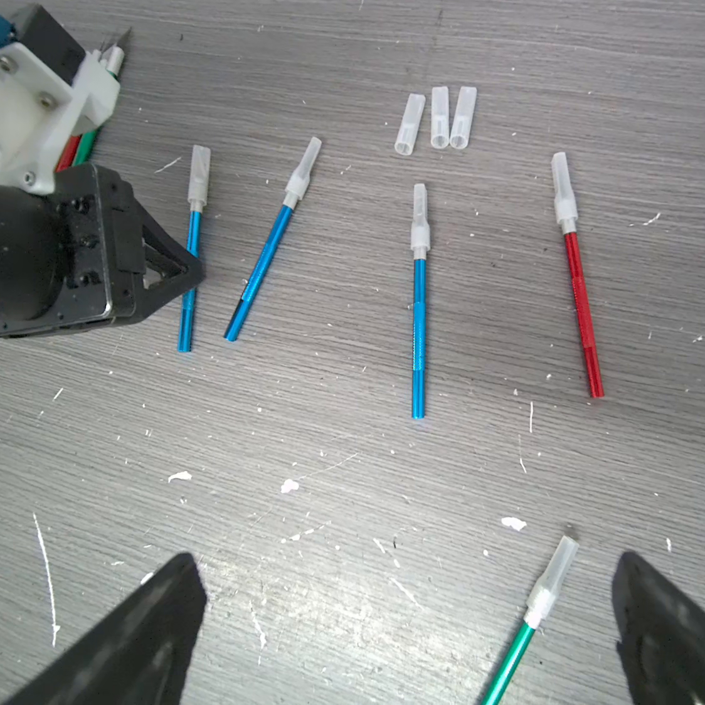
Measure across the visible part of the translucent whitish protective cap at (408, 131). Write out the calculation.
Actual size ≈ 4.4 cm
Edge pixels: (402, 155), (418, 94)
Size in pixels = √((418 − 402)² + (155 − 94)²) = 63 px
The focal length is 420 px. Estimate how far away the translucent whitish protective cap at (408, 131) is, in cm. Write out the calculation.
Distance = focal length × actual size ÷ size in pixels = 420 × 4.4 ÷ 63 = 29.3 cm
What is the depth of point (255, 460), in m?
0.273
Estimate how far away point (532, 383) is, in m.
0.255
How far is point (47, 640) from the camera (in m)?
0.273
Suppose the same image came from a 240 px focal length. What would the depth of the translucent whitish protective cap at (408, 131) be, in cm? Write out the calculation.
Distance = focal length × actual size ÷ size in pixels = 240 × 4.4 ÷ 63 = 16.8 cm
